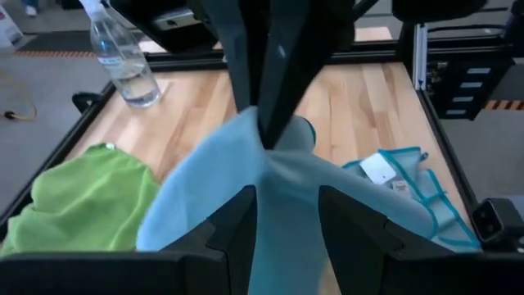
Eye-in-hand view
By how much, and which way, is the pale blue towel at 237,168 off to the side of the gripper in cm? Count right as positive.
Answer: -2.2
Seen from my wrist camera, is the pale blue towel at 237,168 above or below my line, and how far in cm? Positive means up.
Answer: 0.7
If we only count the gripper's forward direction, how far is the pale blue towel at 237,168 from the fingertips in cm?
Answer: 1.3
